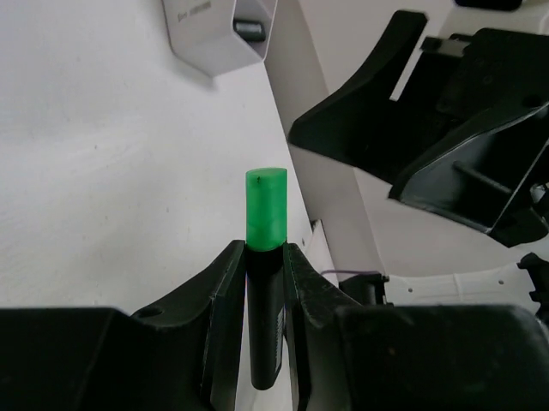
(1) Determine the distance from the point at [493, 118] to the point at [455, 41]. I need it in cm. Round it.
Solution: About 8 cm, straight-line.
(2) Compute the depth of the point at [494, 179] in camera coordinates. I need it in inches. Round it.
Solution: Approximately 6 in.
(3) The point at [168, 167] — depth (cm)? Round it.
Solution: 31 cm.
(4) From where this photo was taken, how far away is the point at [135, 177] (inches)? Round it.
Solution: About 11 in.
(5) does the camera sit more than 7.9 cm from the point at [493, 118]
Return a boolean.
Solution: true
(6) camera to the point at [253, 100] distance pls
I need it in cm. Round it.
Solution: 56 cm.
